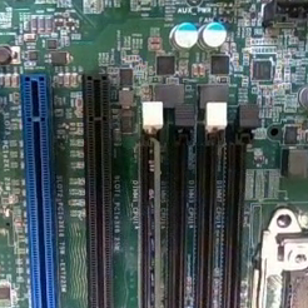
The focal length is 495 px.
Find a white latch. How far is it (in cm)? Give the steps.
Position in the image: (152, 118)
Edges: (152, 102), (152, 133)
Apparent size = 133 - 102 = 31 px
Physical size ≈ 1.0 cm
Distance from the camera = focal length · physical size / apparent size = 495 · 1.0 / 31 = 16.0 cm
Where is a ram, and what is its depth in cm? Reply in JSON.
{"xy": [149, 249], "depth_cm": 18.3}
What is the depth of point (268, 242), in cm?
18.2
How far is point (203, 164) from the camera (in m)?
0.17
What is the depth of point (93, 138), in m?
0.17
